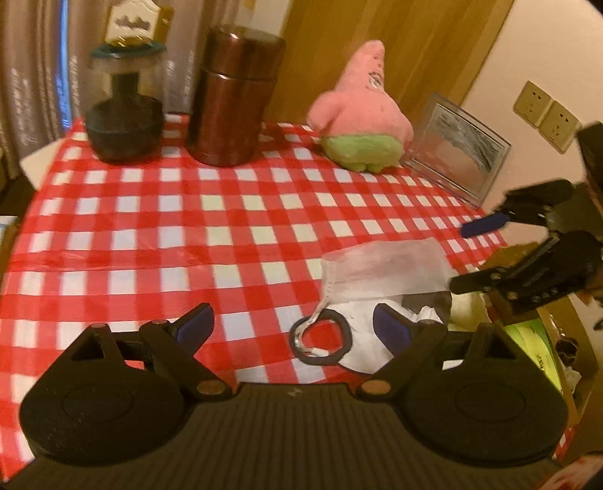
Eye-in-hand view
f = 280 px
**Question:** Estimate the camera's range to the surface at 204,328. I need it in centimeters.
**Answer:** Somewhere near 11.8 cm.

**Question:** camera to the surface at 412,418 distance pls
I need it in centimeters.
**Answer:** The depth is 4.6 cm.

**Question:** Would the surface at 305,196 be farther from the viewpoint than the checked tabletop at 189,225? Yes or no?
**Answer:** yes

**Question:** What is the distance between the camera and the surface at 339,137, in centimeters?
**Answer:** Maybe 43.0 cm.

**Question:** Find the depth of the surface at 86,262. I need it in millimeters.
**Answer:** It's roughly 234 mm from the lens.

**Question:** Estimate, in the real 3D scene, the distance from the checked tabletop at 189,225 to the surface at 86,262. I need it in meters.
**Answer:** roughly 0.126 m

